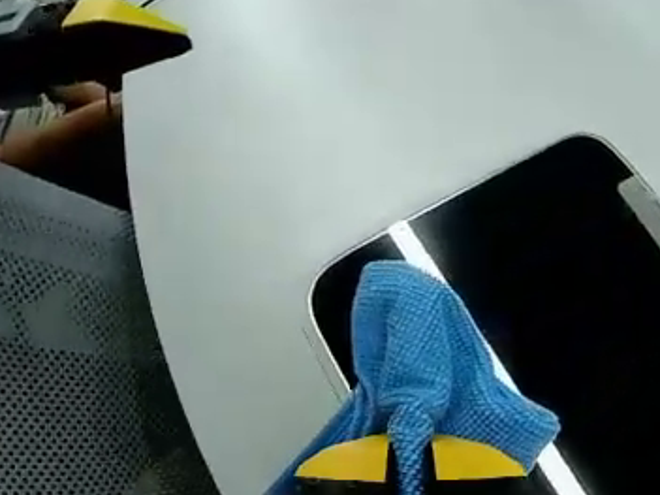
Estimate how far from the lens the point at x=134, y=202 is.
20.9 cm

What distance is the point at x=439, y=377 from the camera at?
11.1 cm

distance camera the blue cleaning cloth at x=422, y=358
11.4 cm

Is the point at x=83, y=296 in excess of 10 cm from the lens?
Yes

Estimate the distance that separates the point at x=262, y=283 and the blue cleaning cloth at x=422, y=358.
7.9 cm

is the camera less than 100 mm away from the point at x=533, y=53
No

